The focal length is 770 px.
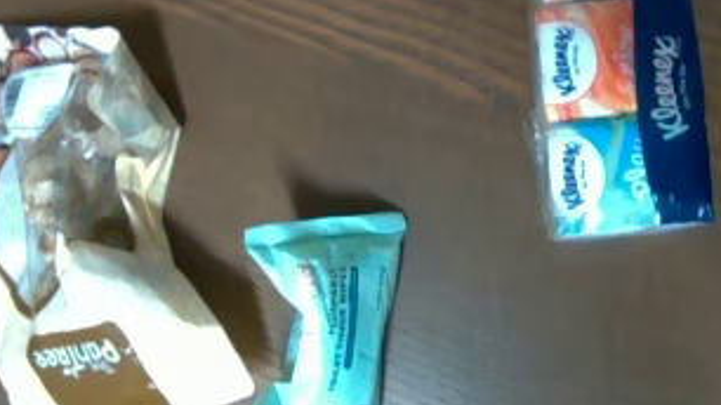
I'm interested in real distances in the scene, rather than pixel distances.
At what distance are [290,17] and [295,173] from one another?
3.30 inches

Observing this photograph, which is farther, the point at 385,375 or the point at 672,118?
the point at 385,375

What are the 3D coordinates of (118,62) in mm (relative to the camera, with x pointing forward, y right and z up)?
(401, -121, 70)

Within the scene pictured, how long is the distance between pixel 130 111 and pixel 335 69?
0.11 metres

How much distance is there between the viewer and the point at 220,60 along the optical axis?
1.412ft

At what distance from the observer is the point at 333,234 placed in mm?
380

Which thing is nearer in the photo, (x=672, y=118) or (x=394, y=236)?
(x=672, y=118)

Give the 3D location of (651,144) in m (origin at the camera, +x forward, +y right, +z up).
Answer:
(0.333, 0.129, 0.025)

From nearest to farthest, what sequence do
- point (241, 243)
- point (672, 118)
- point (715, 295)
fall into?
point (672, 118) → point (715, 295) → point (241, 243)

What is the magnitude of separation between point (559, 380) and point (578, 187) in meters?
0.11

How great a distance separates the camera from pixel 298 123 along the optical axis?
1.383 ft

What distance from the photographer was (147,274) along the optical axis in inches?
15.29

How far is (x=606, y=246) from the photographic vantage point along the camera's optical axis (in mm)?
392

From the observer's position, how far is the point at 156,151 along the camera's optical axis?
0.42 metres

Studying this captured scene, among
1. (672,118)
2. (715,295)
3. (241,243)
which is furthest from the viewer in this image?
(241,243)

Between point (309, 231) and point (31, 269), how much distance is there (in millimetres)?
153

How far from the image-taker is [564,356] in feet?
1.29

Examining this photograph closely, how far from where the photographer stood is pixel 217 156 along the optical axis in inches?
16.85

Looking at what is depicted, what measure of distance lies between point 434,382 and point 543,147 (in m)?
0.14

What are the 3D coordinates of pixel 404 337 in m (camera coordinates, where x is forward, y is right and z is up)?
(0.407, 0.024, -0.073)

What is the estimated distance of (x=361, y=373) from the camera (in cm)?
37.8

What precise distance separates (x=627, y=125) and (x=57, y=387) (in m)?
0.32
